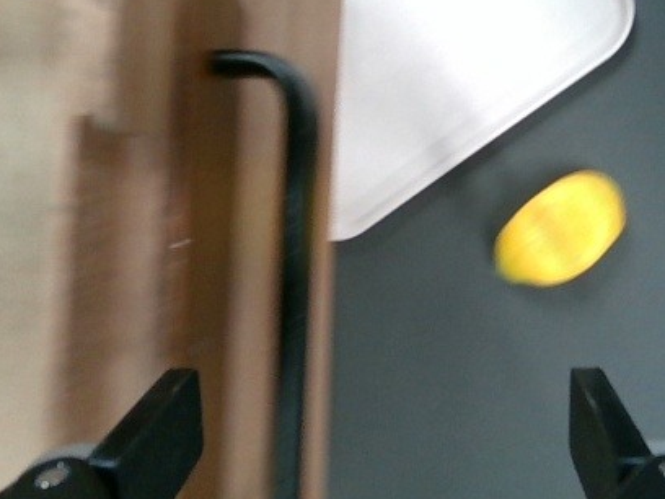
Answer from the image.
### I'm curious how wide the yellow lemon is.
5.2 centimeters

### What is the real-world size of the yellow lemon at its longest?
8.5 centimeters

